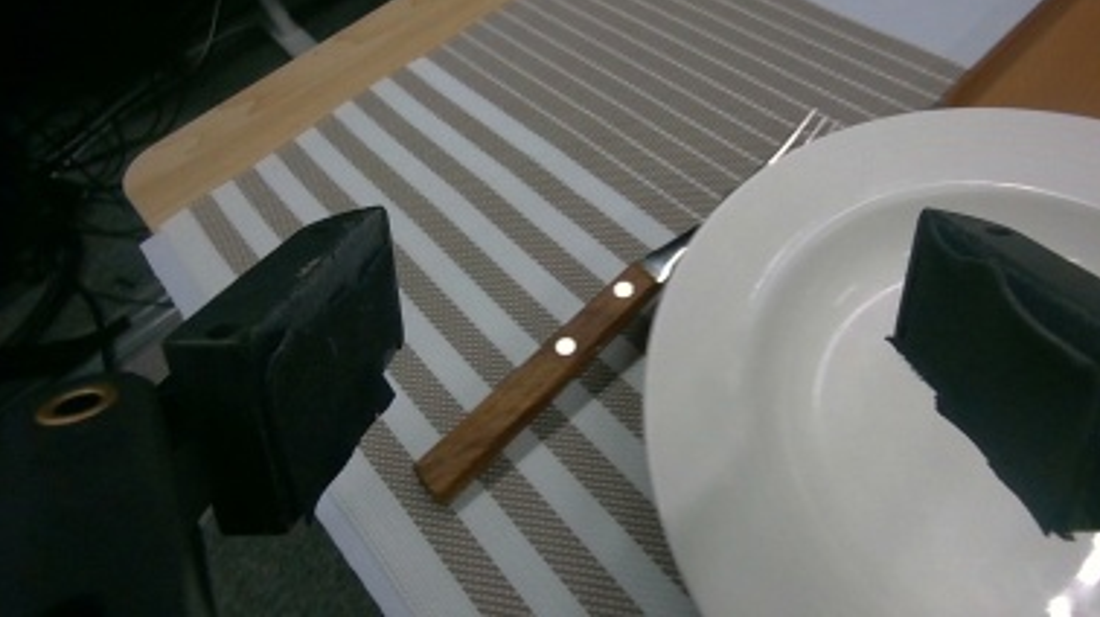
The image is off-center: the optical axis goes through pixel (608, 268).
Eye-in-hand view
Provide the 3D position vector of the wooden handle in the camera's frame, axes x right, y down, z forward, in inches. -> -1.7, 2.2, 7.7
